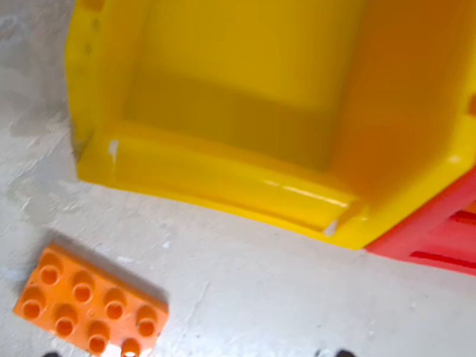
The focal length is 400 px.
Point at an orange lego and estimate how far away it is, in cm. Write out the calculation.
Position in the image: (76, 302)
Endpoints: (30, 276), (154, 343)
Size in pixels = √((154 − 30)² + (343 − 276)²) = 141 px
Physical size ≈ 6.3 cm
Depth = focal length × physical size ÷ size in pixels = 400 × 6.3 ÷ 141 = 17.9 cm
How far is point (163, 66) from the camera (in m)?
0.19
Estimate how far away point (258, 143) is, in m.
0.19
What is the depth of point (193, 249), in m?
0.19
